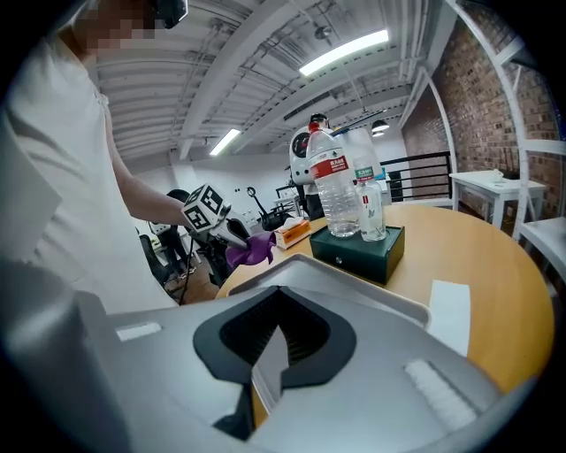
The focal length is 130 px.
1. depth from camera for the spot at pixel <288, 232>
1.8 ft
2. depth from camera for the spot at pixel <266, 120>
9.5 ft
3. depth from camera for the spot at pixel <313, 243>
1.3 ft
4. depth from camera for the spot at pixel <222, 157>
12.3 ft
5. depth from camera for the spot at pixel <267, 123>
9.6 ft
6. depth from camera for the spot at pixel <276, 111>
8.7 ft
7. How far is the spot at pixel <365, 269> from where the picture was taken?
0.9 ft
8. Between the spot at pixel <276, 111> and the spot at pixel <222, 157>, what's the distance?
6.9 ft
